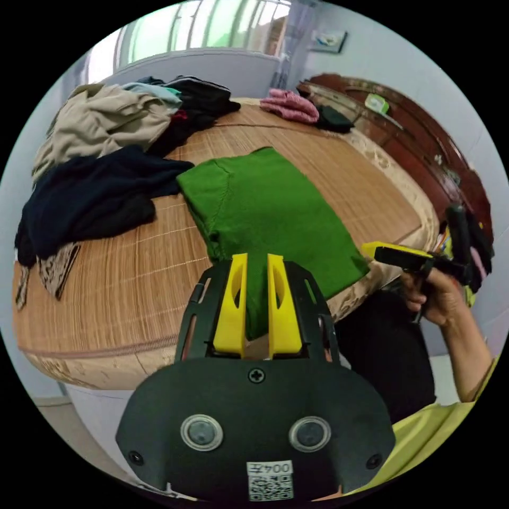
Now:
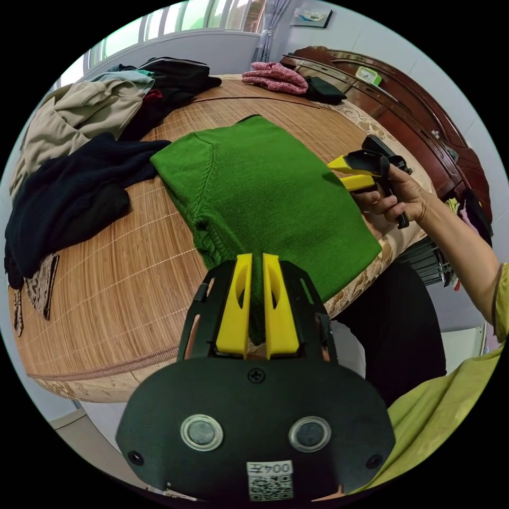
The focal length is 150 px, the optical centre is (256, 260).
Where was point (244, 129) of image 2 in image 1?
[257, 159]
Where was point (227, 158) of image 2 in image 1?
[240, 186]
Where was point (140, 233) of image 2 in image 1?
[162, 239]
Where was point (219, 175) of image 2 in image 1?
[232, 200]
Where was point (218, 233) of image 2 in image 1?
[227, 245]
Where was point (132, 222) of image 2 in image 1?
[156, 229]
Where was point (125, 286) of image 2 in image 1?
[144, 280]
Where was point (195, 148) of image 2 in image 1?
[215, 173]
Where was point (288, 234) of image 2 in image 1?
[283, 251]
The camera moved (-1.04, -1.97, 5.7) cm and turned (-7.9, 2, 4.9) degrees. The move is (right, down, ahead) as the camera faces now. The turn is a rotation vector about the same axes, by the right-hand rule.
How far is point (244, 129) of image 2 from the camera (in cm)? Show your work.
Same point in image 1: (257, 159)
Lens distortion: too large to triangulate
Depth by eye ~ 31.4 cm
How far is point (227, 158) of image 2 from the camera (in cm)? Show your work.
Same point in image 1: (240, 186)
Lens distortion: too large to triangulate
Depth by eye ~ 25.1 cm
